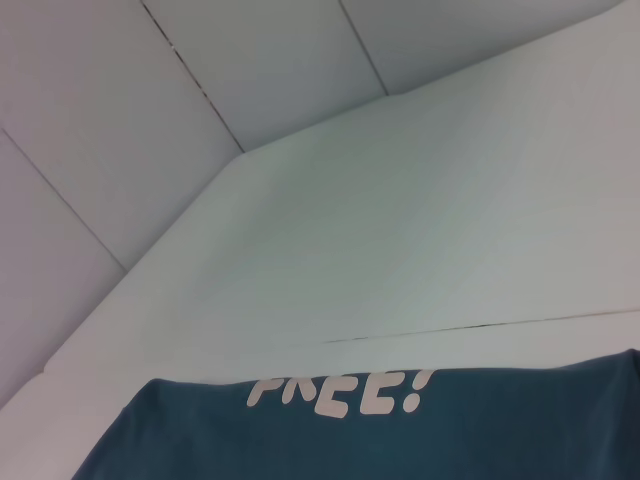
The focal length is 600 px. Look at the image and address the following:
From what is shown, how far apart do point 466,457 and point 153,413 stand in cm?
35.5

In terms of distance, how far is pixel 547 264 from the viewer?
463mm

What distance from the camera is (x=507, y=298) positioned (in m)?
0.457

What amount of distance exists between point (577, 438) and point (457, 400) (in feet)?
0.289

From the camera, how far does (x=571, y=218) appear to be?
493mm

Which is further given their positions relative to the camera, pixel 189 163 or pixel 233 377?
pixel 189 163

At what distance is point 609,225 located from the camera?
0.460 m

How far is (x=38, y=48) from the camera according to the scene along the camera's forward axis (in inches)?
38.18

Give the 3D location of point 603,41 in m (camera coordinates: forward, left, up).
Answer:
(0.731, -0.332, 0.241)

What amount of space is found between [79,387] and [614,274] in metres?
0.633

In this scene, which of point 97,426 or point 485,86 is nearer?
point 97,426

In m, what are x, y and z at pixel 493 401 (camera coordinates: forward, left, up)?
(0.379, -0.104, -0.099)

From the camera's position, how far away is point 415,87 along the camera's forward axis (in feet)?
3.224

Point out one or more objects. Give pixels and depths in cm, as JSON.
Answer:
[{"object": "panelled wall", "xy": [200, 60], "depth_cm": 115.0}, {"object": "lettering", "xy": [331, 408], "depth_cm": 46.1}]

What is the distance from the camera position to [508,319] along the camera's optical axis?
43.7cm

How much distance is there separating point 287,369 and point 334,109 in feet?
2.156

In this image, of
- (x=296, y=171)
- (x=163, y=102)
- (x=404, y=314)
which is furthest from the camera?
(x=163, y=102)

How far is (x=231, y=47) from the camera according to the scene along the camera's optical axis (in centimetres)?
109.7
